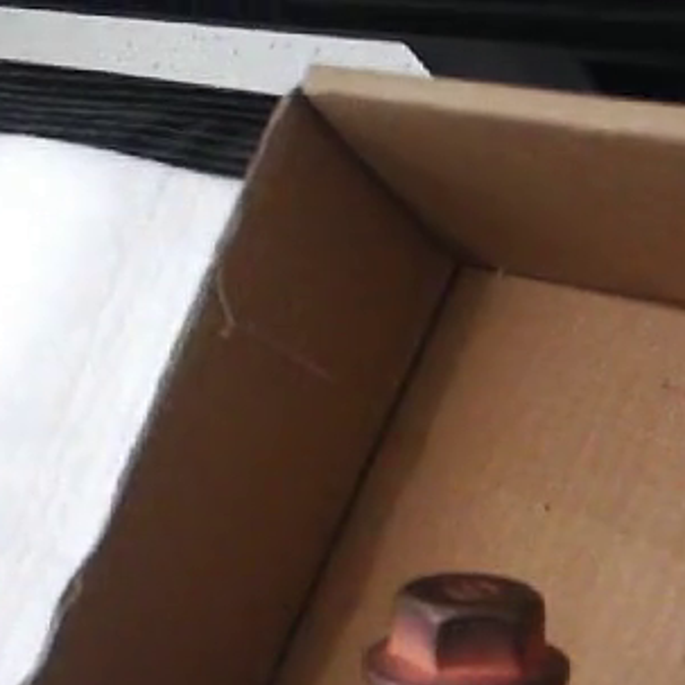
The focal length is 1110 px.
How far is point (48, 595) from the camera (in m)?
0.231
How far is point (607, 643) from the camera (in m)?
0.168
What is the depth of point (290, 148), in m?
0.165
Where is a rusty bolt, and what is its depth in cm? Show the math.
Location: (469, 631)
Opposite edges: (383, 639), (545, 639)
Size in pixels = 545 - 383 = 162 px
Physical size ~ 1.6 cm
Distance = focal length * physical size / size in pixels = 1110 * 1.6 / 162 = 11.0 cm
